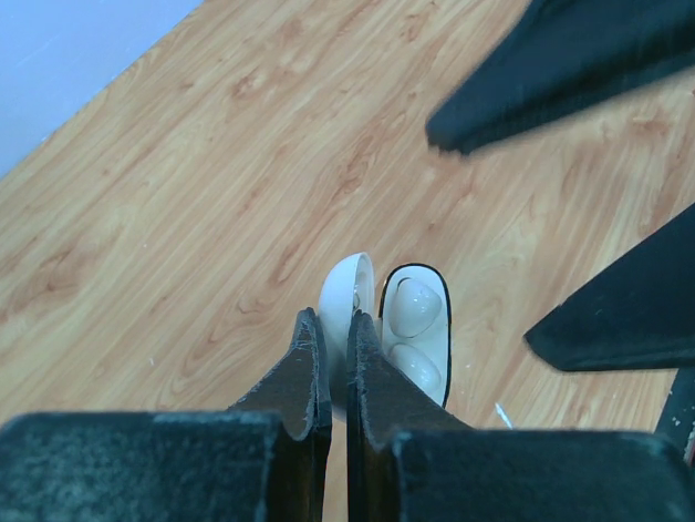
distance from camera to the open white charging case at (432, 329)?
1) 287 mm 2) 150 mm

2

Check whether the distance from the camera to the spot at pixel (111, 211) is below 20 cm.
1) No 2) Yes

1

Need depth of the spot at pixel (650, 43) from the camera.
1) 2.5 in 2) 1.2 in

1

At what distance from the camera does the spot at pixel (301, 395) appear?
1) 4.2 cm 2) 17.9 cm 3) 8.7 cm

3

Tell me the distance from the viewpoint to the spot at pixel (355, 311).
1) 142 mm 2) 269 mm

1

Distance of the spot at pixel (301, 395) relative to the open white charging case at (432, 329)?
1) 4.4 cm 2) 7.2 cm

2

